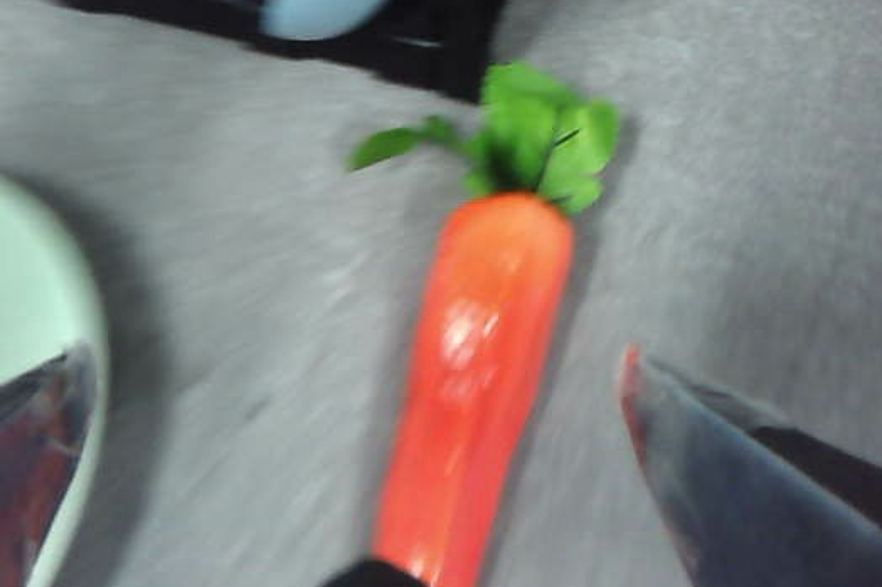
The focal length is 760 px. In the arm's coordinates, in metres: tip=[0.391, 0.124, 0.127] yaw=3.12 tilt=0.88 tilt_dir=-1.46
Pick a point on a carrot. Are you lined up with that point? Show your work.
Carrot: pixel (483, 375)
Going straight down, the gripper lands at: (403, 454)
Gap right in the picture ≈ 0.022 m
Gap up in the picture ≈ 0.018 m
Picture right, in the arm's axes = (cos(yaw), sin(yaw)) = (cos(3.12), sin(3.12)) = (-1.000, 0.022)
Picture up, in the arm's axes = (-sin(yaw), cos(yaw)) = (-0.022, -1.000)
Move = gap right × picture right + gap up × picture up = 0.022 × (-1.000, 0.022) + 0.018 × (-0.022, -1.000) = (-0.022, -0.018) m
New position = tip + move = (0.391, 0.124) + (-0.022, -0.018) = (0.369, 0.106) m
Distance to move = √((-0.022)² + (-0.018)²) = 0.028 m
Lined up (within 0.02 m)? 0.028 ≥ 0.02, so no
